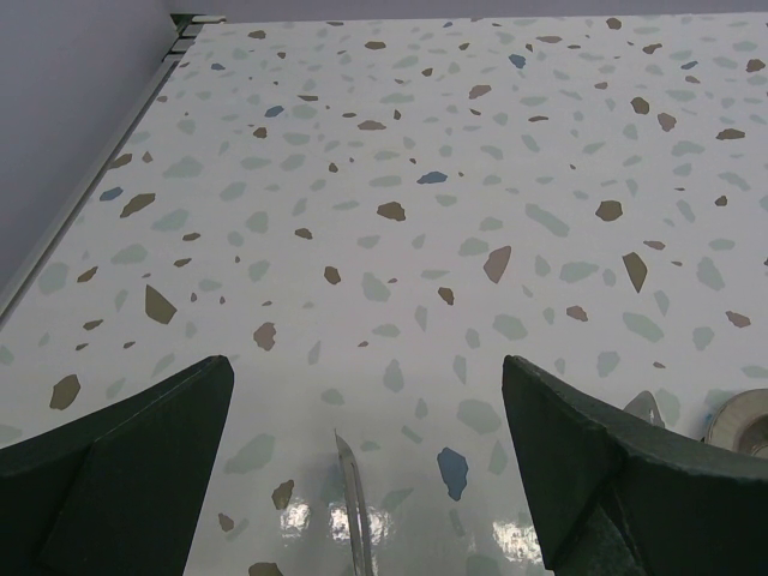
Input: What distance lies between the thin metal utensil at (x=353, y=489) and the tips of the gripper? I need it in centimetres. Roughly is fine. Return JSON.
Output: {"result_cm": 8}
